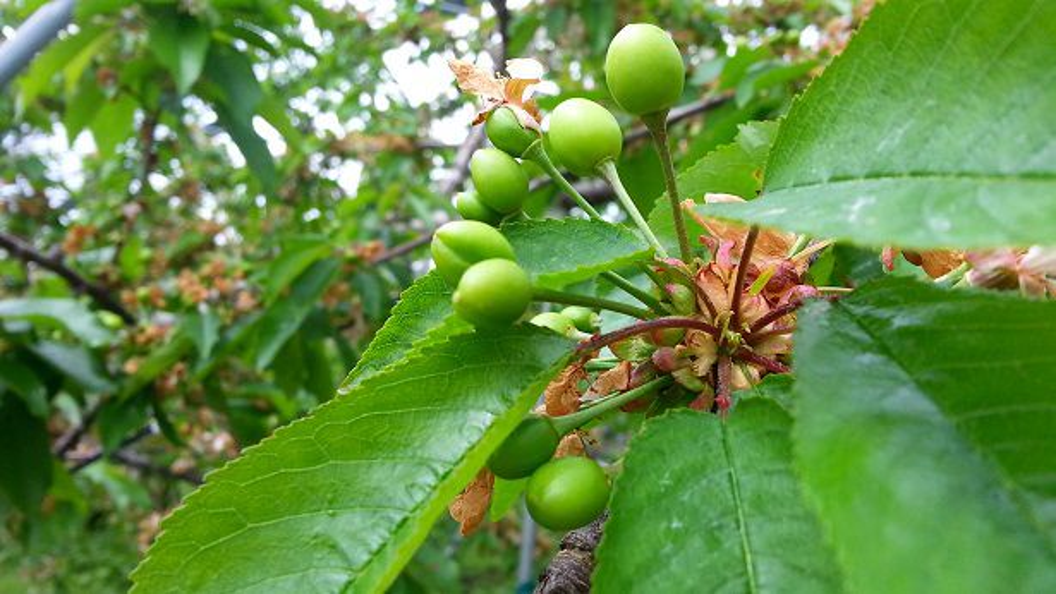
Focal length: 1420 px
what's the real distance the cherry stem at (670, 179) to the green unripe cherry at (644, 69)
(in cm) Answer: 1.7 cm
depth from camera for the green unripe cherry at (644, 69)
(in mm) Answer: 203 mm
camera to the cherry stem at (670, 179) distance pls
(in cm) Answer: 20.0 cm
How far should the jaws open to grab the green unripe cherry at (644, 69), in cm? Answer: 1.1 cm
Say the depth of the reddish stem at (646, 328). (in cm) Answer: 19.3 cm
